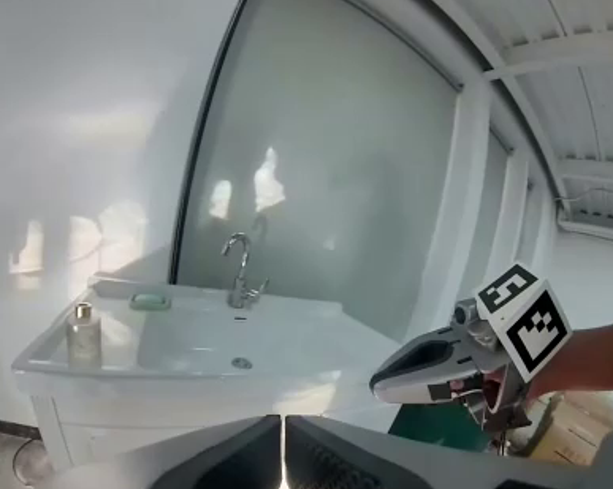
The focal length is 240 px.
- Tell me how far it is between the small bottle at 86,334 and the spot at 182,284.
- The spot at 182,284 lies at a distance from the small bottle at 86,334 of about 59.4 centimetres.
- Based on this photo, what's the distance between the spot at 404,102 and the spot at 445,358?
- The Euclidean distance from the spot at 404,102 to the spot at 445,358 measures 157.6 centimetres.
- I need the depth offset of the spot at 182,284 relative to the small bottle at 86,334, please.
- Behind the small bottle at 86,334, at a greater camera distance, sits the spot at 182,284, by 58.4 centimetres.
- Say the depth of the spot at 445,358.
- The spot at 445,358 is at a depth of 21.1 centimetres.
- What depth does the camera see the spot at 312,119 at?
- The camera is separated from the spot at 312,119 by 110.7 centimetres.
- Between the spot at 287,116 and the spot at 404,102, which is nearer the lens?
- Of the spot at 404,102 and the spot at 287,116, nearest the camera position is the spot at 287,116.
